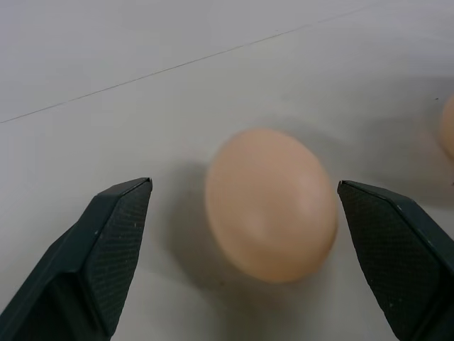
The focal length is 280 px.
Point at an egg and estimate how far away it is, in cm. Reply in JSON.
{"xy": [272, 204], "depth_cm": 8.3}
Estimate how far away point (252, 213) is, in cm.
8.4
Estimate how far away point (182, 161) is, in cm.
12.2
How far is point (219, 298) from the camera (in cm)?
9.4
